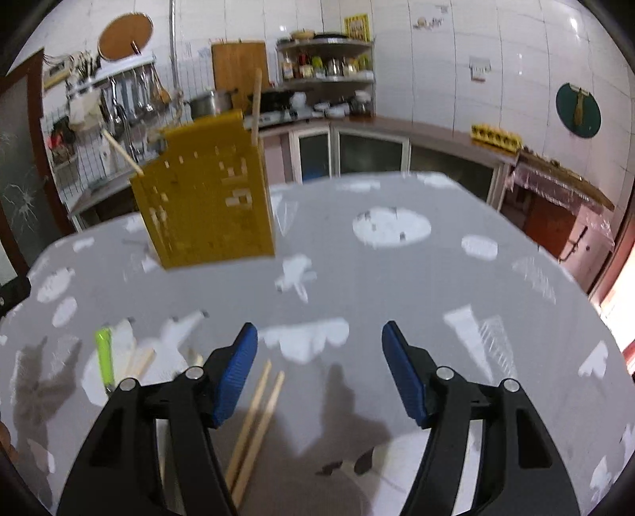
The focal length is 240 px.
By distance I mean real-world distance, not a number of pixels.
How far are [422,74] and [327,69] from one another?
27.30 inches

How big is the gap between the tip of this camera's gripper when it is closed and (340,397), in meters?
0.064

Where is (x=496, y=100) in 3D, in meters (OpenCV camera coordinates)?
(1.102, -0.992, 0.957)

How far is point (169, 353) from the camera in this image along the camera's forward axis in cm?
17.6

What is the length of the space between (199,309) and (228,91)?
1.293 meters

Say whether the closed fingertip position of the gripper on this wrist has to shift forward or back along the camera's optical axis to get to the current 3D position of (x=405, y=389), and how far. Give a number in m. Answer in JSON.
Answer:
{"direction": "back", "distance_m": 0.052}

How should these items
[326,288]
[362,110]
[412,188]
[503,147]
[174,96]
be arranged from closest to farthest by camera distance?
[326,288] < [412,188] < [503,147] < [174,96] < [362,110]

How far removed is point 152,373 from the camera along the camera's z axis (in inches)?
6.24

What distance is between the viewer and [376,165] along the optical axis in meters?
1.325

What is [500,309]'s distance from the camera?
0.635 ft

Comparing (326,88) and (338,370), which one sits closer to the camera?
(338,370)

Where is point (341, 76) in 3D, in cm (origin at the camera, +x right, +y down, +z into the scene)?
(16.6, -135.9, 142.4)

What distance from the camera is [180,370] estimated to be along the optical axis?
6.43 inches

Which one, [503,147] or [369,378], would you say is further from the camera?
[503,147]

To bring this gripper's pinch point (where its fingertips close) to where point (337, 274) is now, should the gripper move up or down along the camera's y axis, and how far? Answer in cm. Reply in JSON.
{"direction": "up", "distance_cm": 2.2}

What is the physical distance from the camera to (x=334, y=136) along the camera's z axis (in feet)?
4.586

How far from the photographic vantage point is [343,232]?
310 mm

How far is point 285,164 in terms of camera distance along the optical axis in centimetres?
135.5

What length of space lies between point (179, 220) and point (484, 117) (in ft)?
5.623

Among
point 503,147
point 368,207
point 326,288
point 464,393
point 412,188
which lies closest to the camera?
point 464,393

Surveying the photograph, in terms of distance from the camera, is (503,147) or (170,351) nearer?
(170,351)

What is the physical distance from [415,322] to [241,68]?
73.30 inches

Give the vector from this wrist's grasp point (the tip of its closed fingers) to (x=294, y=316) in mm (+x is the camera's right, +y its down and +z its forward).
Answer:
(-22, 12, 82)

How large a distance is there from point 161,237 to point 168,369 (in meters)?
0.156

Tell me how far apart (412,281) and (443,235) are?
0.109 metres

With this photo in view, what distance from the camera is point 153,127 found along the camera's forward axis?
1065 mm

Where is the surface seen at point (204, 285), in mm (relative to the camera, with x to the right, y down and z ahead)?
(-125, 27, 247)
